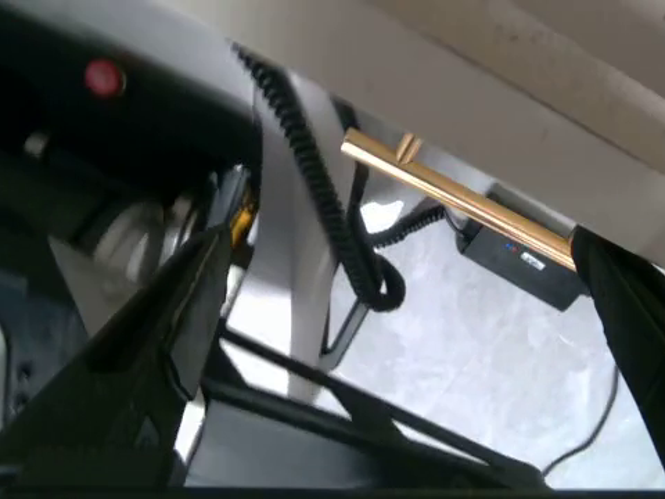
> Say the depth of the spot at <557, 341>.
Approx. 31.3in.
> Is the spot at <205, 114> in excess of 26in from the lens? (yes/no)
No.
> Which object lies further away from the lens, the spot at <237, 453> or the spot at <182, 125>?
The spot at <182, 125>.
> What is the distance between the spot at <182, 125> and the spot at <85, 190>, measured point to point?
Approx. 5.9in.
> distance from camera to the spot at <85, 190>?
Approx. 12.0in.
